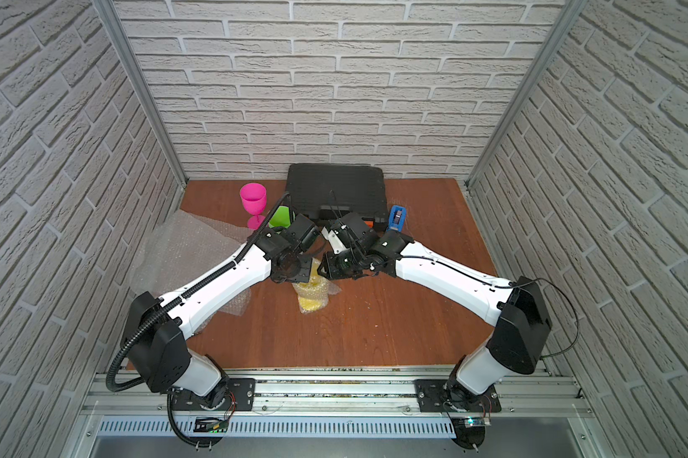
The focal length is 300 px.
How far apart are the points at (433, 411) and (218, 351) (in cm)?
56.7
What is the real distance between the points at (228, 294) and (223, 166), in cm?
82.0
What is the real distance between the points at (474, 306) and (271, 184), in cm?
89.4
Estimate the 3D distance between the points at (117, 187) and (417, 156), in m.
1.021
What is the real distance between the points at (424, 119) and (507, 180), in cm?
35.7
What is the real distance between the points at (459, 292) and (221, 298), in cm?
38.2
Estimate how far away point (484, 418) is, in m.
0.722
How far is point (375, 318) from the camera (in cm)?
88.5
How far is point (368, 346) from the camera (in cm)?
83.6
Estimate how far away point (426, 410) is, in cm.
73.3
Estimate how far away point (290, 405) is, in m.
0.744
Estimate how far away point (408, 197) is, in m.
1.176
